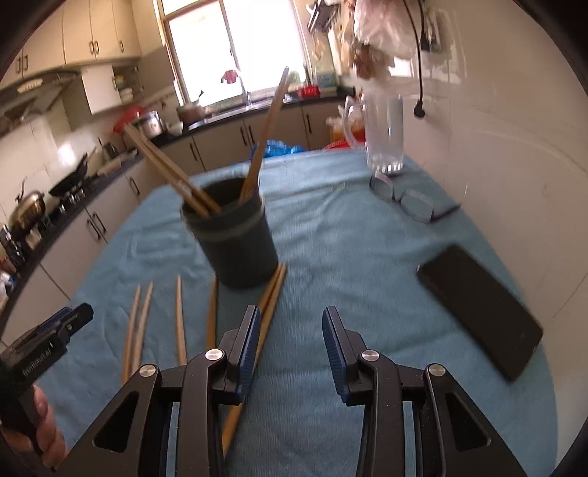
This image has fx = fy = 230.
Which one is more distant from the lens: the surface at column 371, row 393 or the surface at column 114, row 131? Answer in a sentence.
Answer: Comparing the surface at column 114, row 131 and the surface at column 371, row 393, the more distant object is the surface at column 114, row 131.
Let me know how far beyond the surface at column 415, row 297 the surface at column 205, row 84 sits along the viewing direction. Report lengths in metres. Answer in a sentence.
Answer: The additional distance from the camera to the surface at column 205, row 84, beyond the surface at column 415, row 297, is 1.286 m.
What is the distance between the camera and the surface at column 363, row 312? Report lengths in metres. Answer in a sentence.
Answer: Looking through the camera, the surface at column 363, row 312 is about 0.194 m away.
Depth reading at the surface at column 323, row 384? Report lengths in metres. Answer in a sentence.
Answer: The camera depth at the surface at column 323, row 384 is 0.154 m.
